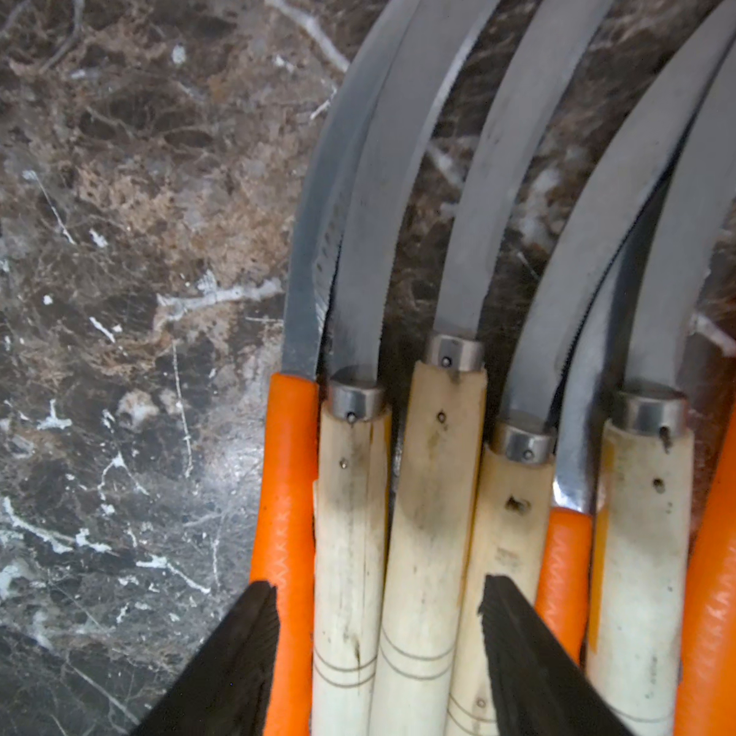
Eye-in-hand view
Facing the camera, which way do I nudge the orange sickle handle near (x=563, y=584) so it gets nearer the wooden handle near (x=445, y=412), my right or left? -> right
If a gripper meant to grasp the leftmost of the orange sickle handle near (x=563, y=584) or the wooden handle near (x=445, y=412) in the image slipped onto the other one, which did it end up grasping? -> the orange sickle handle
